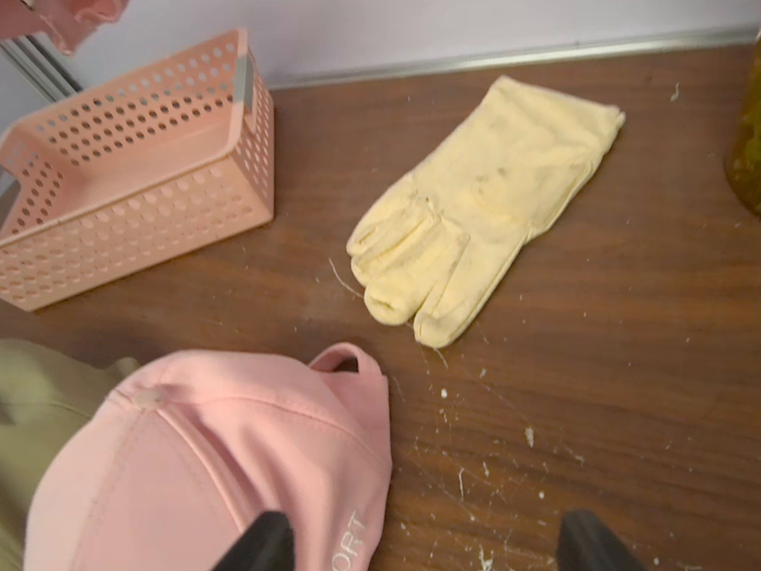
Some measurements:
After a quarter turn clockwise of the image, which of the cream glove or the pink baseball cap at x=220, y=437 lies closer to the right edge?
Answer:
the cream glove
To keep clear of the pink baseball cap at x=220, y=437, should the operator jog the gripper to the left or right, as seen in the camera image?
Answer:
right
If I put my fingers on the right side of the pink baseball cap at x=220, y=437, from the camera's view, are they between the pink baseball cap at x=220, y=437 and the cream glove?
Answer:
yes
